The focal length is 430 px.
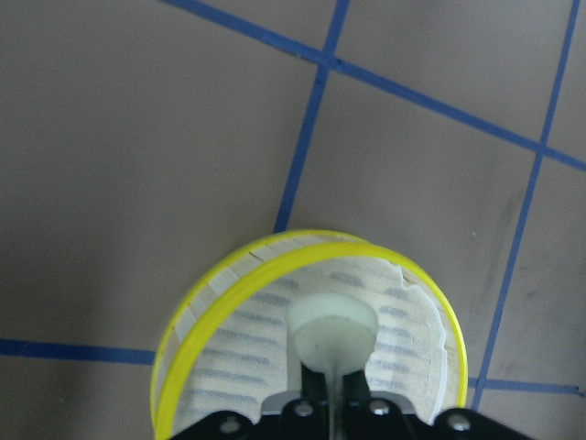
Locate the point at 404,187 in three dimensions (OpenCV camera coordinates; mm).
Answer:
(87, -27, 360)

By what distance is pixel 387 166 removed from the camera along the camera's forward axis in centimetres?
35.1

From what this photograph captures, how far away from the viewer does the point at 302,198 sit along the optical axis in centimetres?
32.7

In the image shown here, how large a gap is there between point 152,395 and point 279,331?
0.095 metres

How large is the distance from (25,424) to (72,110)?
20.5 centimetres

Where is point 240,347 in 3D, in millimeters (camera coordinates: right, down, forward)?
(-41, 89, 295)

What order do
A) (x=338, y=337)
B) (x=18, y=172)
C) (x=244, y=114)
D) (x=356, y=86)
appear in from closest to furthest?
(x=338, y=337) → (x=18, y=172) → (x=244, y=114) → (x=356, y=86)

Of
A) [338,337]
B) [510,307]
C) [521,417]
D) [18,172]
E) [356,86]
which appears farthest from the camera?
[521,417]

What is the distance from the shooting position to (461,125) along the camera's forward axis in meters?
0.374

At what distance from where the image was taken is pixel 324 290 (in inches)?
11.97

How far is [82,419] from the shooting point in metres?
0.289

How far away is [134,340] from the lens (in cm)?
29.5

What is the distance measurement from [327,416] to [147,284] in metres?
0.206

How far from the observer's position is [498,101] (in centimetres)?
38.7

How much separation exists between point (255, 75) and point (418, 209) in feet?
0.579

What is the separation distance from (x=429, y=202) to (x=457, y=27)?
0.149 m

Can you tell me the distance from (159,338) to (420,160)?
9.80 inches

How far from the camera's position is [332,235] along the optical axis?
0.324 meters

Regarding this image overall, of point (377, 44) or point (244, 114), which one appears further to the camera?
point (377, 44)

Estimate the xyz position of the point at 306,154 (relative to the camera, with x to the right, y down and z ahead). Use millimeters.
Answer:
(4, -49, 323)

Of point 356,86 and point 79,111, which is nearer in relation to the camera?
point 79,111

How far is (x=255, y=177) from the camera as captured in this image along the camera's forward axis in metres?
0.311

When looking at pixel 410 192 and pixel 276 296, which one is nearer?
pixel 276 296
